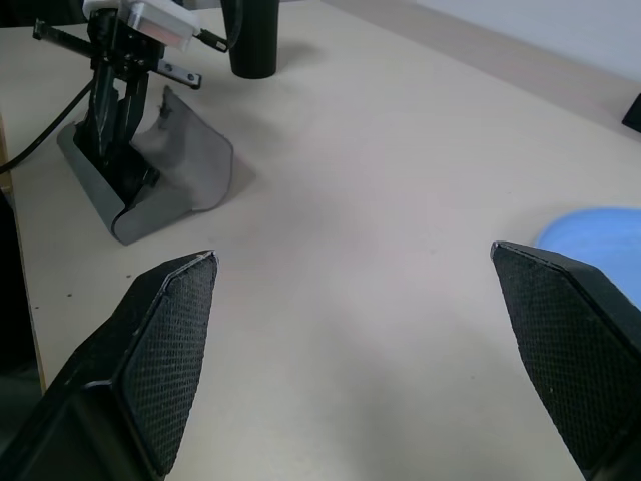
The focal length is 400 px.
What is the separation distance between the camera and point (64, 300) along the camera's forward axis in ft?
0.854

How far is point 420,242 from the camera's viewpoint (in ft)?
1.028

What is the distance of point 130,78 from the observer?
32.7 centimetres

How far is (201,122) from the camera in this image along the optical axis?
1.212ft

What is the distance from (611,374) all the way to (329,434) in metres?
0.169

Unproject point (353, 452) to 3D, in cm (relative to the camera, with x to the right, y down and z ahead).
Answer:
(1.9, 10.7, 19.9)

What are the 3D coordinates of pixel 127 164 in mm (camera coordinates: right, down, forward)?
(-155, -63, 323)

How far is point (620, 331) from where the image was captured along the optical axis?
0.197ft

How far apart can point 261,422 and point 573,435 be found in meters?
0.168

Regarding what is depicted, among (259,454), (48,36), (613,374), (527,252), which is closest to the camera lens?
(613,374)

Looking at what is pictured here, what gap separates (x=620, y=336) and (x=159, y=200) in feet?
0.972

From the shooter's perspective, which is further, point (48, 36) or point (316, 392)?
point (48, 36)

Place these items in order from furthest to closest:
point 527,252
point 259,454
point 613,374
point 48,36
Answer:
point 48,36, point 259,454, point 527,252, point 613,374

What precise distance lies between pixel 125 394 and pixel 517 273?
0.082m

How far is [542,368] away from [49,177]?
1.334ft

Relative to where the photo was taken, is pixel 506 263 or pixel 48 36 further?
pixel 48 36

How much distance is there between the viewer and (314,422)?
0.683ft

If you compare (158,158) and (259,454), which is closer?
(259,454)

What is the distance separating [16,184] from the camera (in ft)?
1.135

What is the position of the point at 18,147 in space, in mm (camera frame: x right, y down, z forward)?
(-293, -92, 384)

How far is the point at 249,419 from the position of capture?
0.682 feet

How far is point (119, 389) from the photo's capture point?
2.18 inches

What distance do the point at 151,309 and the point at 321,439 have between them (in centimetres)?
16.6
